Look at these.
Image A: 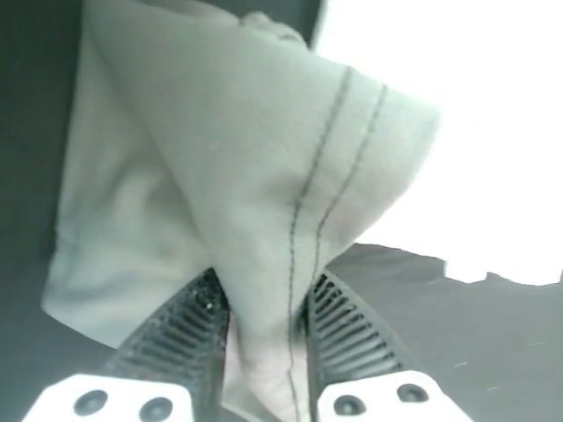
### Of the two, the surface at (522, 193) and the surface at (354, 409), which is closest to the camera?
the surface at (354, 409)

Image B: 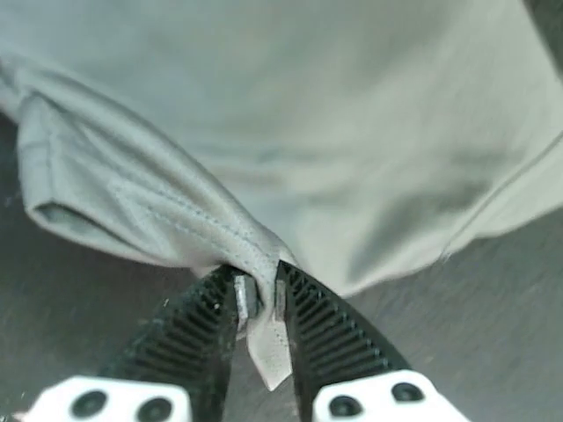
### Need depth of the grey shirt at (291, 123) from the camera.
13.9 cm

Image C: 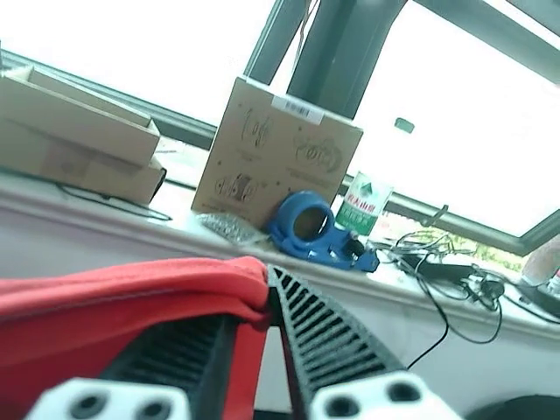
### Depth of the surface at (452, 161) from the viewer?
96.7 cm

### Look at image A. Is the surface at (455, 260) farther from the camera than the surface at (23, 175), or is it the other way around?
the surface at (455, 260)

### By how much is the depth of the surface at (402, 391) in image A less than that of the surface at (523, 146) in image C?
89.3 cm

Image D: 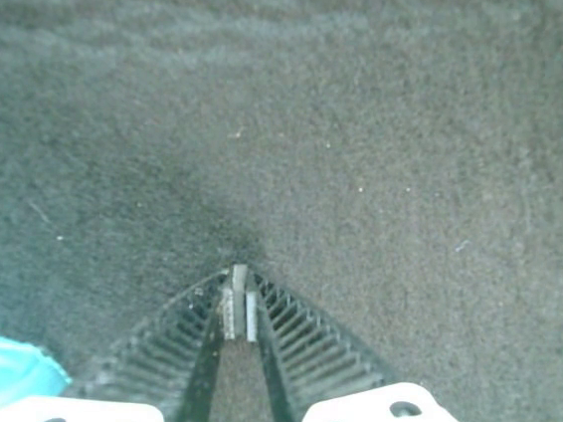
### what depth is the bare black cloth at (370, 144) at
15.4 cm

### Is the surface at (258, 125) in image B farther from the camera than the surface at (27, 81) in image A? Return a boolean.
false

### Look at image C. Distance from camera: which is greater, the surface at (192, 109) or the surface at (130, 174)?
the surface at (192, 109)

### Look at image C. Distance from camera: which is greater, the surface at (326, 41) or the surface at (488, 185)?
the surface at (488, 185)

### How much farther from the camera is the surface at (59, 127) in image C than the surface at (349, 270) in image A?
23.1 cm

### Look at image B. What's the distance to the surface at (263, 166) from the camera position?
14.2 cm

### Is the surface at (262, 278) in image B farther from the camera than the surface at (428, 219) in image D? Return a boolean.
false

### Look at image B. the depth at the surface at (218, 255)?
13.7 cm

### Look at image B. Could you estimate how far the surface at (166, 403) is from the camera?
7.3 cm

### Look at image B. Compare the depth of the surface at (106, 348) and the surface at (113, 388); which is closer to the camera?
the surface at (113, 388)

